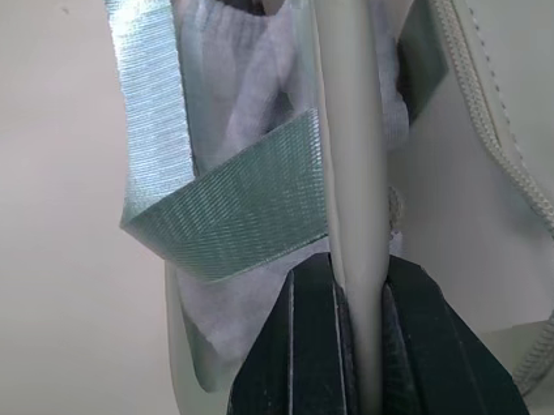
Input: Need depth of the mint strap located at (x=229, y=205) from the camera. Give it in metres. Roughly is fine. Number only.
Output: 0.12
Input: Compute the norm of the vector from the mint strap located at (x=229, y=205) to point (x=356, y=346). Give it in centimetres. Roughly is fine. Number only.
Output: 6
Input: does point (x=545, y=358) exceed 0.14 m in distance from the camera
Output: No.
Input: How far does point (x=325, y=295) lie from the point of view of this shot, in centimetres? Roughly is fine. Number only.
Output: 7
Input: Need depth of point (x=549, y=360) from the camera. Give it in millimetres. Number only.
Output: 82
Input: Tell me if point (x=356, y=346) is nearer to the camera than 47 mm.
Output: No.
